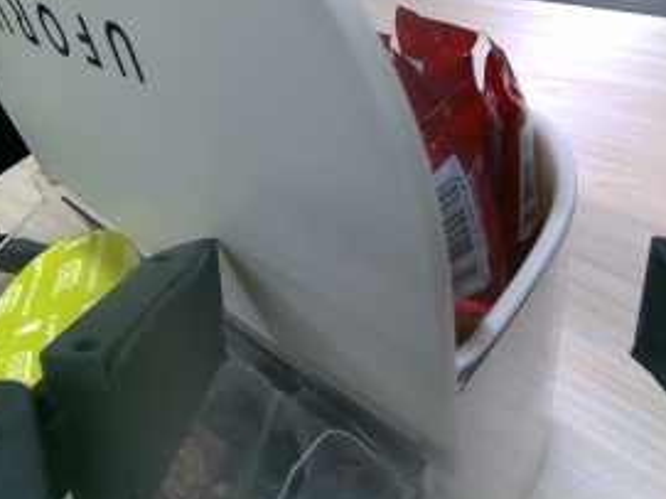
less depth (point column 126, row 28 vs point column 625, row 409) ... Point column 126, row 28
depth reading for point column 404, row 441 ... 0.095 m
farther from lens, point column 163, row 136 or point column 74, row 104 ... Point column 74, row 104
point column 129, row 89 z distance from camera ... 0.093 m
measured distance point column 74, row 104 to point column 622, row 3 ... 1.683 m
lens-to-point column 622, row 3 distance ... 1.398 m
